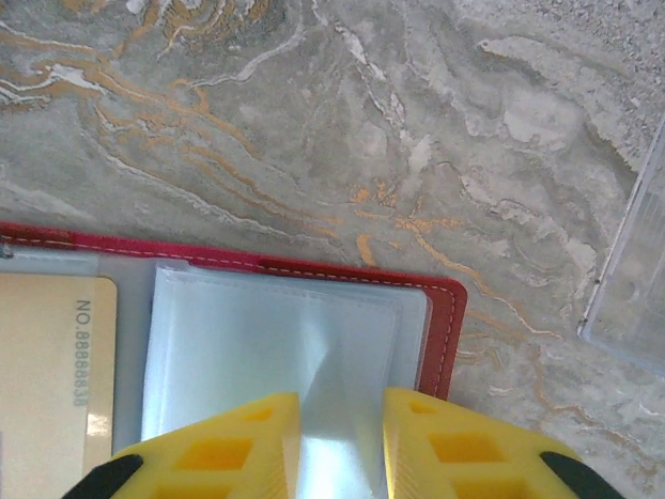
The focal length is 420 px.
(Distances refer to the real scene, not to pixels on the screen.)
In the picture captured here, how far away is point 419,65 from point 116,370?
0.105 meters

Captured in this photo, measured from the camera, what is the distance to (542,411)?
0.132 meters

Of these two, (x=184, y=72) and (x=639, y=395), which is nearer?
(x=184, y=72)

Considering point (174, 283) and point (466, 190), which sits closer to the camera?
point (174, 283)

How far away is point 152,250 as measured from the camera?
0.102 m

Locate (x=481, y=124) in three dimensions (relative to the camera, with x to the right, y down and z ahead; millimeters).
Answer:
(41, -34, 114)

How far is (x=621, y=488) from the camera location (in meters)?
0.142

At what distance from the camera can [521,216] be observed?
0.120 m

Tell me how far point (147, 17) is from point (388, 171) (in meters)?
0.068

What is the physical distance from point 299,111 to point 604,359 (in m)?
0.122

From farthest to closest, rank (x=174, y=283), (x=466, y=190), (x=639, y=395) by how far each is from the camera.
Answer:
(x=639, y=395)
(x=466, y=190)
(x=174, y=283)

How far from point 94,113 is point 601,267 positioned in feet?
0.481

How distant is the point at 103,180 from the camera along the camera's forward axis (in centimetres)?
9.9

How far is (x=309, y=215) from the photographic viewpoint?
109 millimetres

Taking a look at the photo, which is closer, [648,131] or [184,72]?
[184,72]

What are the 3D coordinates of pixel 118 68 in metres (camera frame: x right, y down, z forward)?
(-0.049, -0.042, 0.096)

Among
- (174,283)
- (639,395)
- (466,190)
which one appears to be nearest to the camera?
(174,283)

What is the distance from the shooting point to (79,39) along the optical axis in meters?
0.094

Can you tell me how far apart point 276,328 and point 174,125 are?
0.054 meters

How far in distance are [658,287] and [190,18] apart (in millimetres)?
157

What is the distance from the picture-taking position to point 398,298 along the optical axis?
0.108 meters

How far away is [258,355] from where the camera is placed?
0.098 metres

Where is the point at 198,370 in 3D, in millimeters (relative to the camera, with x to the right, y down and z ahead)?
(-31, 28, 96)
